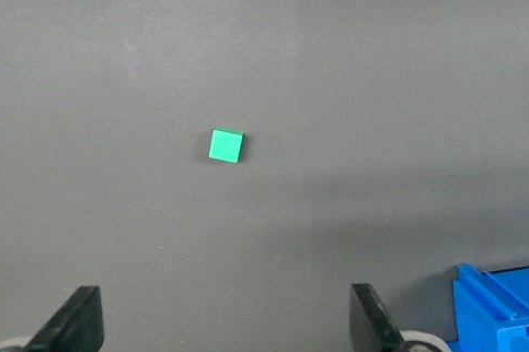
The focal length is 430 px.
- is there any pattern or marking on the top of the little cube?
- no, the top looks plain with no markings on it.
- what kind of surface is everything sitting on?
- a flat grey surface
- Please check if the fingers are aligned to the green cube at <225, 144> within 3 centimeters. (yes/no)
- no
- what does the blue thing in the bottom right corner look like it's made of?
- plastic, by the look of it
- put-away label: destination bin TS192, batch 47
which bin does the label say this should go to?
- the label says it should go to bin TS192.
